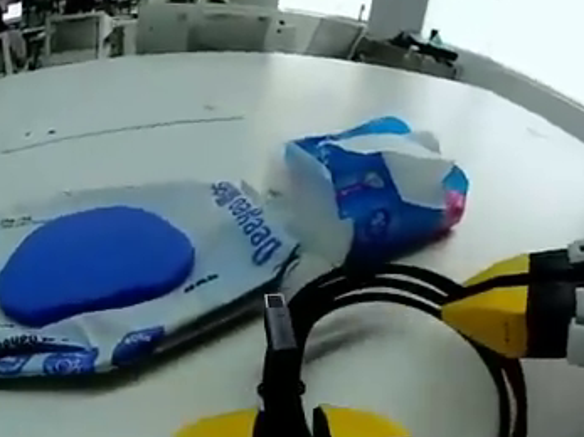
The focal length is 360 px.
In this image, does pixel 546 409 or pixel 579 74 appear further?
pixel 579 74

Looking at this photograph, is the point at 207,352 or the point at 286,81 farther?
the point at 286,81

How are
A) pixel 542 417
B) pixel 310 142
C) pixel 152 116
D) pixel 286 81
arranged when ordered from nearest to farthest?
pixel 542 417 < pixel 310 142 < pixel 152 116 < pixel 286 81

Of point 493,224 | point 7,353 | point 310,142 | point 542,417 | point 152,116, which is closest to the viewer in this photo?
point 7,353

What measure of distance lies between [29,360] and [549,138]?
120.6cm

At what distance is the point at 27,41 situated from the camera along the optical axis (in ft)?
5.177

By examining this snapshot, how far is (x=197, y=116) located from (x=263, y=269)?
1.006 feet

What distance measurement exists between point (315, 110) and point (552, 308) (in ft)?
1.532

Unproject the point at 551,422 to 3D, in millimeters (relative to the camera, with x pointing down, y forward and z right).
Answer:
(114, 136, 147)

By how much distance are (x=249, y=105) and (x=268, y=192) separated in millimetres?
261

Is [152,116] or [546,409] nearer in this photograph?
[546,409]

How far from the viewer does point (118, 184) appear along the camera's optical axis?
27.2 centimetres

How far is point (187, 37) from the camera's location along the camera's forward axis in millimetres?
958

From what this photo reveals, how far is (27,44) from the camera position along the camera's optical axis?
1586mm

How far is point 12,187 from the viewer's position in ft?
0.808

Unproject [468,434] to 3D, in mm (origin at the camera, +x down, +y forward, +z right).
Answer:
(104, 133, 86)

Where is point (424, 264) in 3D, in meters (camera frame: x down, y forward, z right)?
(0.033, 0.244, 0.097)

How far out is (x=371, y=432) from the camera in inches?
3.30

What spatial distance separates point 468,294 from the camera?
0.159 metres

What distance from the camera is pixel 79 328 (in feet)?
0.448

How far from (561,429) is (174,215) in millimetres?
273

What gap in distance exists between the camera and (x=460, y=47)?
193.8 centimetres

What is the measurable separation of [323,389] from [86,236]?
15.2 centimetres
